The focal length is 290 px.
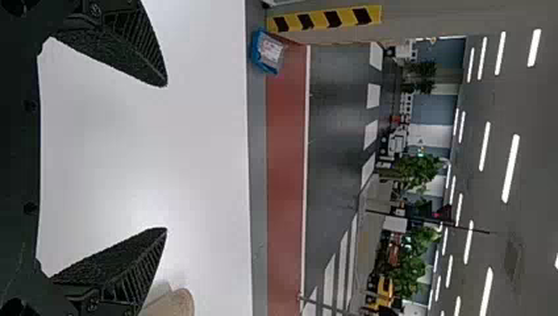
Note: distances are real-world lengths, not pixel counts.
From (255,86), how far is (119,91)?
6.138ft

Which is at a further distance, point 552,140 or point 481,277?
point 481,277

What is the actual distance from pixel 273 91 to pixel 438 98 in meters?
12.789

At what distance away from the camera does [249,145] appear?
211.3cm

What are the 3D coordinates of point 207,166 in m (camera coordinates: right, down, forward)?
(-0.105, 0.014, 0.417)

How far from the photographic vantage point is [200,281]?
43.1 centimetres

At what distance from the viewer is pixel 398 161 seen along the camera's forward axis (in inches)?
358.76

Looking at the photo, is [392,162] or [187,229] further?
[392,162]

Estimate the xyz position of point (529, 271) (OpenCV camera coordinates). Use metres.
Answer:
(3.563, 1.637, 4.017)

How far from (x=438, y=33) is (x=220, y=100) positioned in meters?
2.255

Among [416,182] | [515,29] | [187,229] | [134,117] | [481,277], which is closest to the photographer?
[134,117]

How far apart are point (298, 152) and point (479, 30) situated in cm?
178.6

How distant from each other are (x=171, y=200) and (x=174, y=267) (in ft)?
0.310

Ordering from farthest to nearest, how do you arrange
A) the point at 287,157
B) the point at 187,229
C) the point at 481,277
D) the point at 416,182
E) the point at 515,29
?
the point at 416,182 > the point at 481,277 > the point at 287,157 > the point at 515,29 > the point at 187,229

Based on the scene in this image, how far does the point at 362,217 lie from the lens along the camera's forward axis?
684.9 centimetres

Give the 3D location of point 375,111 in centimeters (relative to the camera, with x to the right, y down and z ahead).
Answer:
(256.1, -120.9, 754.9)

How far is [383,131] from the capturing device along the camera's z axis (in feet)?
31.120

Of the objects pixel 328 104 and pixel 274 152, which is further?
pixel 328 104

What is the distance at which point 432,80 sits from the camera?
12.718 meters

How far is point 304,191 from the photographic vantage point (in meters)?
3.279

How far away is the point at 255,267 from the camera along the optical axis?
93.04 inches

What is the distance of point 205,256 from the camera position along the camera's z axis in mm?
435

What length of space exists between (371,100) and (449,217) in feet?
10.113
